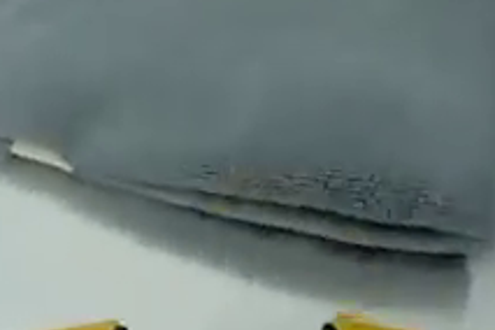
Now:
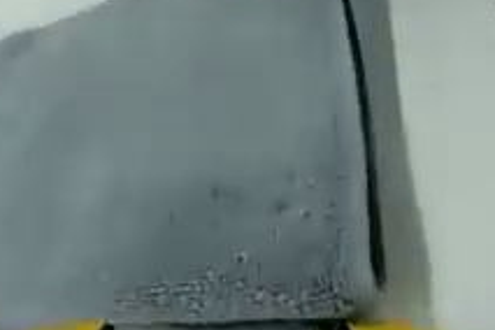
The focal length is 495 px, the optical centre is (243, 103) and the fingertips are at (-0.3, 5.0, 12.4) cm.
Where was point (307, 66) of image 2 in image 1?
[477, 41]
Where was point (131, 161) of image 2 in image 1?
[282, 69]
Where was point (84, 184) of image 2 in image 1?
[227, 78]
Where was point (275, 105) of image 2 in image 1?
[446, 56]
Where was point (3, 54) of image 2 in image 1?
out of view
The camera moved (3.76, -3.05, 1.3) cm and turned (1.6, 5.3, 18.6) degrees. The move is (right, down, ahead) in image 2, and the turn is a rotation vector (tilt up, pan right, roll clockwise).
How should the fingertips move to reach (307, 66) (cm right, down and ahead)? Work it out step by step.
In image 1: (477, 41)
Lens distortion: too large to triangulate
Depth by eye ≈ 17.2 cm
Right of the camera = (x - centre x) × depth / focal length = (307 - 243) × 17.2 / 495 = 2.2 cm
Down from the camera = (y - centre y) × depth / focal length = (66 - 103) × 17.2 / 495 = -1.3 cm
Offset = (right, down, depth) - fingertips = (2.2, -1.3, 17.2) - (-0.3, 5.0, 12.4) = (2.5, -6.3, 4.8) cm
Would the fingertips close on that exact spot? no
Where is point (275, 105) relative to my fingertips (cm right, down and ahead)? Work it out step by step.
In image 1: (446, 56)
Lens distortion: too large to triangulate
Depth by eye ≈ 16.8 cm
Right of the camera = (x - centre x) × depth / focal length = (275 - 243) × 16.8 / 495 = 1.1 cm
Down from the camera = (y - centre y) × depth / focal length = (105 - 103) × 16.8 / 495 = 0.1 cm
Offset = (right, down, depth) - fingertips = (1.1, 0.1, 16.8) - (-0.3, 5.0, 12.4) = (1.4, -4.9, 4.4) cm
Would the fingertips close on that exact spot? no
